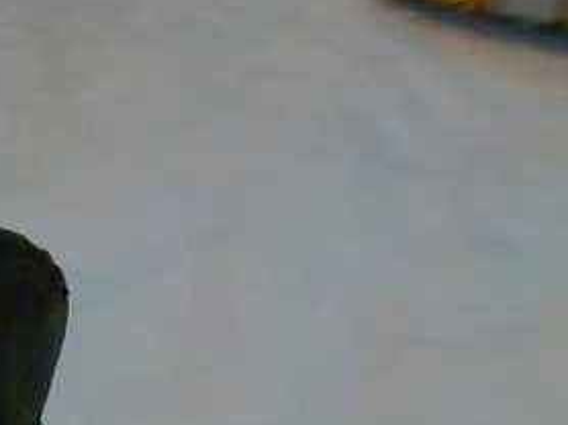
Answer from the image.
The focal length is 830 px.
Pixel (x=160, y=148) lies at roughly 17in from the camera.
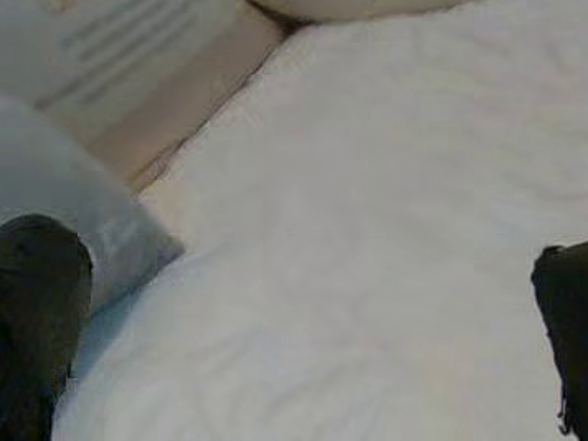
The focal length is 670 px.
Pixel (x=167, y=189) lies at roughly 27in from the camera.
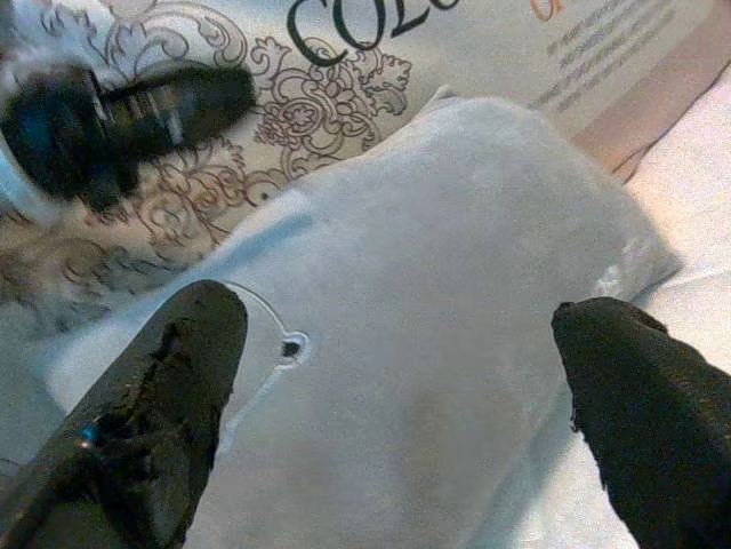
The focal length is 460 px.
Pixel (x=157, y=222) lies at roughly 12in from the camera.
